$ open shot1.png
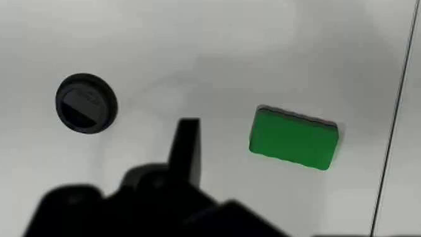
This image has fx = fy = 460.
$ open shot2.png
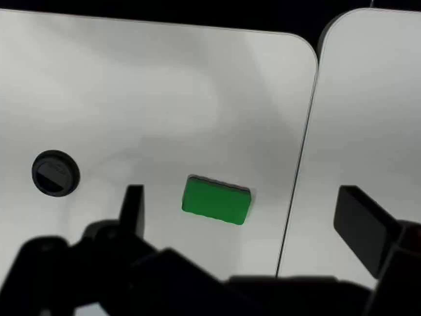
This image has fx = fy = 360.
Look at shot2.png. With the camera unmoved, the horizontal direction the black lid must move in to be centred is right.
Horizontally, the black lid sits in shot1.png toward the left.
